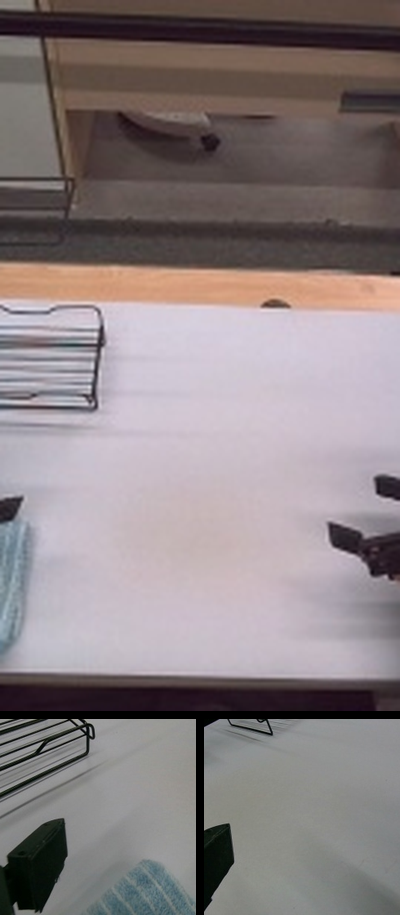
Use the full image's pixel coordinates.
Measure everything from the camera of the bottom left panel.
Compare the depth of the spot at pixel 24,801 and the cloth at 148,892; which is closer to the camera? The cloth at 148,892
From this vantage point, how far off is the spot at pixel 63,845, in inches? 3.8 in
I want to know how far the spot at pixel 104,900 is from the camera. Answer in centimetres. 13.4 cm
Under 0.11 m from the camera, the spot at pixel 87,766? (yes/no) No
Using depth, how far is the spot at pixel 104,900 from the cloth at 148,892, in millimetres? 34 mm
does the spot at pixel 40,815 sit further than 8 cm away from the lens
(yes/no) Yes
